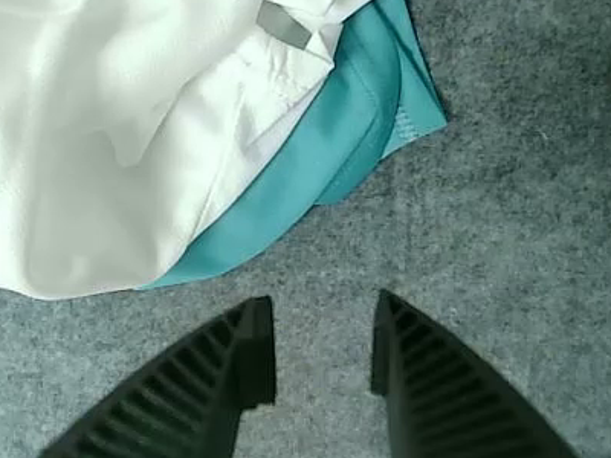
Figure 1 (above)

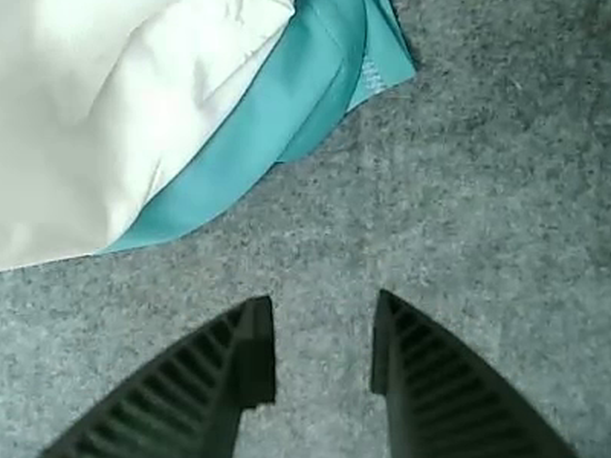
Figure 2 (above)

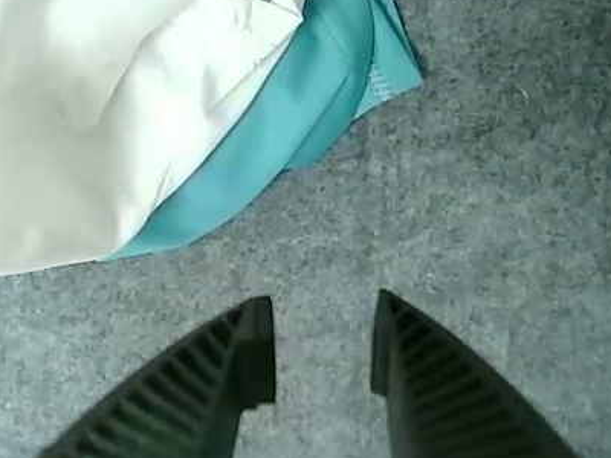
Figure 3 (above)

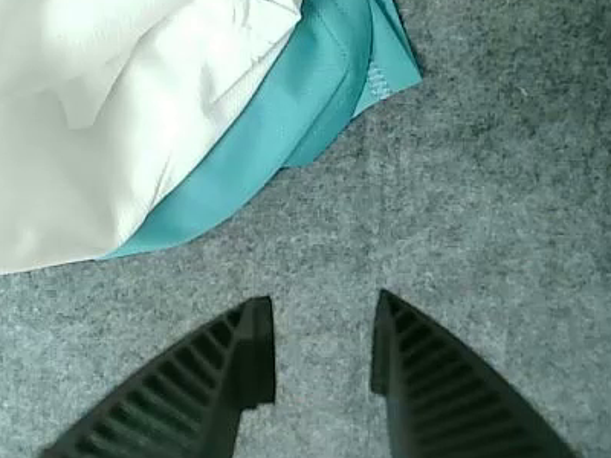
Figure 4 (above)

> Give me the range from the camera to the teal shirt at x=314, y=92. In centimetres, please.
22.5 cm
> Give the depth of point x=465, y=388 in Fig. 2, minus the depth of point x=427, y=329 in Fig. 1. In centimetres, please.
-2.6 cm
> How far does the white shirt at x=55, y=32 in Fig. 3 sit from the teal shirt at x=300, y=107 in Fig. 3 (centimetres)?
7.8 cm
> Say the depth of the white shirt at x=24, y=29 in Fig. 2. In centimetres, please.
18.7 cm
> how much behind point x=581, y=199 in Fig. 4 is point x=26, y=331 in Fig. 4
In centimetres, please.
5.0 cm
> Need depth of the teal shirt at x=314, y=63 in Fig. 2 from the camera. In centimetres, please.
22.3 cm
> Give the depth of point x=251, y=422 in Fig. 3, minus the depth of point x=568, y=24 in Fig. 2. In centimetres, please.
3.9 cm
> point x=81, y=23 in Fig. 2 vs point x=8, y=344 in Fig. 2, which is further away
point x=8, y=344 in Fig. 2
